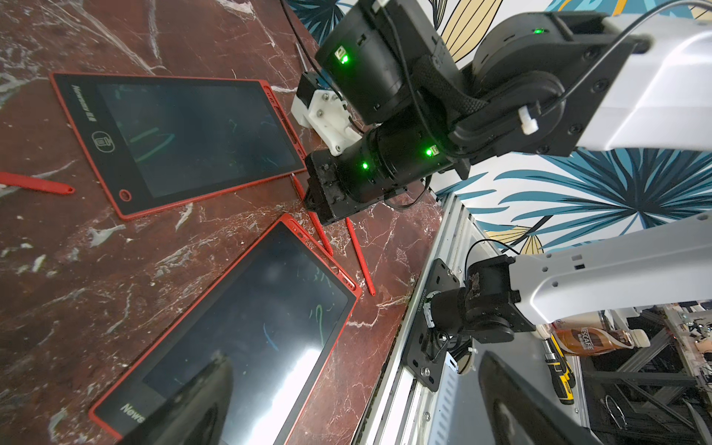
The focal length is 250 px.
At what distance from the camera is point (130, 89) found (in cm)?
25.9

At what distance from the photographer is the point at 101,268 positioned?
0.202 metres

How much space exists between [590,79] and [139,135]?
35.8cm

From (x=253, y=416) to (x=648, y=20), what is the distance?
1.212 feet

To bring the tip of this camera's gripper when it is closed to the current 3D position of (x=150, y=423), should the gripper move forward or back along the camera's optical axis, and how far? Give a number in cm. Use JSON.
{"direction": "back", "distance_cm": 3.2}

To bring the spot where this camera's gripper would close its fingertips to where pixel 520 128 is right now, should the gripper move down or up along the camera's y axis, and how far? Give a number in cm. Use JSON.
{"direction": "up", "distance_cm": 10.1}

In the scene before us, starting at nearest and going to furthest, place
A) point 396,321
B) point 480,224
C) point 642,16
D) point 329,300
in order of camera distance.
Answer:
point 642,16 < point 329,300 < point 396,321 < point 480,224

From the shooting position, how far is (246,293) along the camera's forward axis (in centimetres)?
25.7

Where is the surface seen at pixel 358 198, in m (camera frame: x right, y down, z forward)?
(0.004, -0.022, 0.255)

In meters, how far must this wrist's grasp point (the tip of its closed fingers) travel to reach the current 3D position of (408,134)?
0.153

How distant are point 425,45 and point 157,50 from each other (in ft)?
1.066

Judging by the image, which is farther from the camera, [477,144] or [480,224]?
[480,224]

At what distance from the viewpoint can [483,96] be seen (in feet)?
0.490

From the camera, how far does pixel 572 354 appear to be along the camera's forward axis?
618mm

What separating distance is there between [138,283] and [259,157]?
0.180 meters

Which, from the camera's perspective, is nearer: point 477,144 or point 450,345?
point 477,144

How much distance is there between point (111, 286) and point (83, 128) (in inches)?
5.45

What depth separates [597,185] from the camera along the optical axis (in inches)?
18.98

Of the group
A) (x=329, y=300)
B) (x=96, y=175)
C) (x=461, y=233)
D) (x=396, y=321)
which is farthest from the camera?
(x=461, y=233)

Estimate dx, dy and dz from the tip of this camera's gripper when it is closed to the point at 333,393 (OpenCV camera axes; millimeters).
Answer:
(-24, 129, 182)

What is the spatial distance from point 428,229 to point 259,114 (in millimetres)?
359

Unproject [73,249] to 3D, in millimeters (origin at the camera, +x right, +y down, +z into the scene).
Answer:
(-222, 21, 196)

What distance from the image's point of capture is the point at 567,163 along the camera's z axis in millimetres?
484

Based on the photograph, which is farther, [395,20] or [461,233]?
[461,233]

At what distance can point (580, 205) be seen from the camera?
20.30 inches

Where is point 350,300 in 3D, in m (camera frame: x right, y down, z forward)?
(-0.005, 0.098, 0.332)

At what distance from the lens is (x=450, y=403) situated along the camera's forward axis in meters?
0.372
